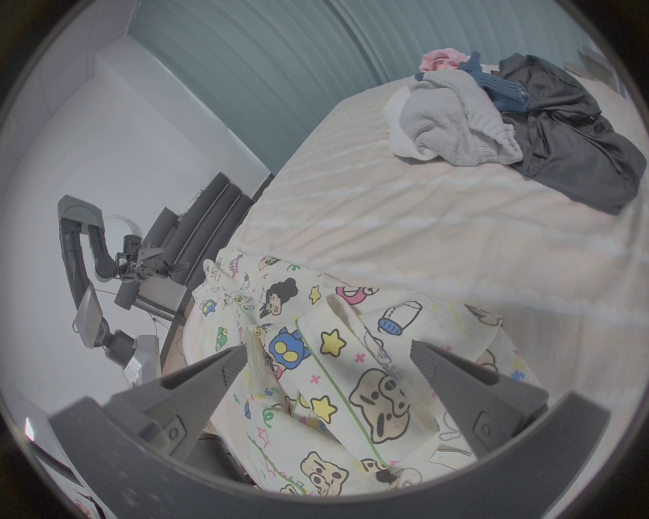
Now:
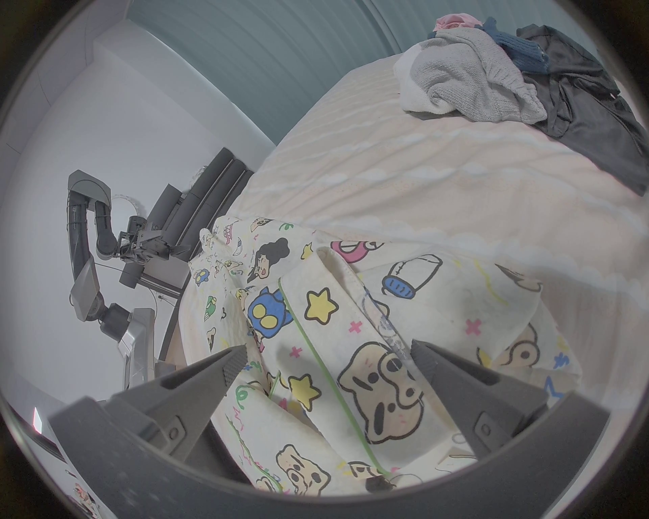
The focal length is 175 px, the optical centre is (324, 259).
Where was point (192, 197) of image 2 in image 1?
[188, 220]
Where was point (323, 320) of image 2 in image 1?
[335, 354]
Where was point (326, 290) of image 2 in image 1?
[335, 330]
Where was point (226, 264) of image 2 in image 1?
[236, 299]
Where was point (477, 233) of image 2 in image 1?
[453, 277]
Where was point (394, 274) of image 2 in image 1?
[387, 316]
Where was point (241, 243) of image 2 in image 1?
[249, 278]
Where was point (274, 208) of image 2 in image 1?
[278, 245]
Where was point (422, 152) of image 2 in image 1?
[409, 201]
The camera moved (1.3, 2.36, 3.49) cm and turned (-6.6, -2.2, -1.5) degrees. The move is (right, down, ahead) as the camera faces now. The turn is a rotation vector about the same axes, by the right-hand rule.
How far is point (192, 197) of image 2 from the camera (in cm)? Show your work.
Match in image 1: (188, 220)
Lens distortion: too large to triangulate
Estimated depth ≈ 138.5 cm
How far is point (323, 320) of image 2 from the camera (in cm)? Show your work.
Match in image 1: (335, 354)
Lens distortion: too large to triangulate
Estimated depth ≈ 10.6 cm
